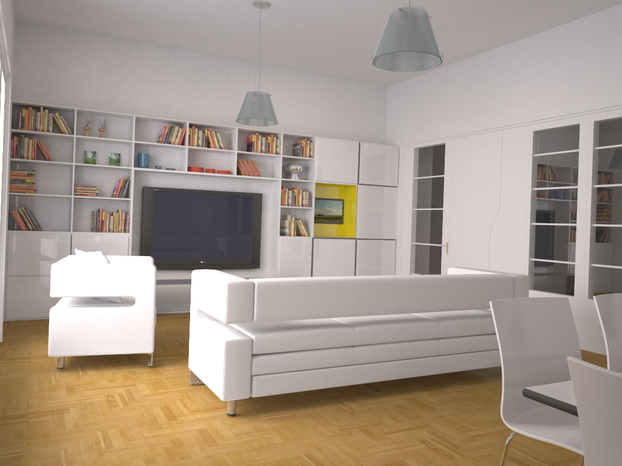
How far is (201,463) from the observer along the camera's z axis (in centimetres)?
269

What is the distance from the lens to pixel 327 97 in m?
8.33

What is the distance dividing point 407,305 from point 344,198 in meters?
4.63

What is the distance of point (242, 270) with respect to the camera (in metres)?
7.64

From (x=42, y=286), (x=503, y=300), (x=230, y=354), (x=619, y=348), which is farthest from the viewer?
(x=42, y=286)

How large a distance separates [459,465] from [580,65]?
4.65 meters

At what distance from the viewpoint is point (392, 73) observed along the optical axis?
8.04 meters

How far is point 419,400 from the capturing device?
378 centimetres

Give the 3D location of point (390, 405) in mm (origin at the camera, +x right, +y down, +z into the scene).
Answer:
(542, 1249, 3653)

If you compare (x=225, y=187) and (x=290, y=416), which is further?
(x=225, y=187)

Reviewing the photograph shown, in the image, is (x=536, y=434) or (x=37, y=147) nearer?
(x=536, y=434)

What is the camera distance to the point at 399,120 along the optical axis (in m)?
8.53

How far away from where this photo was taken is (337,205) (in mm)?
8338

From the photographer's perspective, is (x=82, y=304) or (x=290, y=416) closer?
(x=290, y=416)

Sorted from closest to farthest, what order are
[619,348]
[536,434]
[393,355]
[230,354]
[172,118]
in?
1. [536,434]
2. [619,348]
3. [230,354]
4. [393,355]
5. [172,118]

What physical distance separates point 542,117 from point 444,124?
1668mm

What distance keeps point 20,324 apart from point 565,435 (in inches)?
223

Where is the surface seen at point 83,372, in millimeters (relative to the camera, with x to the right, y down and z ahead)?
(-1760, 1170, 4167)

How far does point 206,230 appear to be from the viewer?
288 inches

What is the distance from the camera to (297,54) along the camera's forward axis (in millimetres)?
7326

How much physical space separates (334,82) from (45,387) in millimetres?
6106

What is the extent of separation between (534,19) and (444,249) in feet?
10.3

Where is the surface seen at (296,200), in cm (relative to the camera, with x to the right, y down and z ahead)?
(-21, -31, 777)
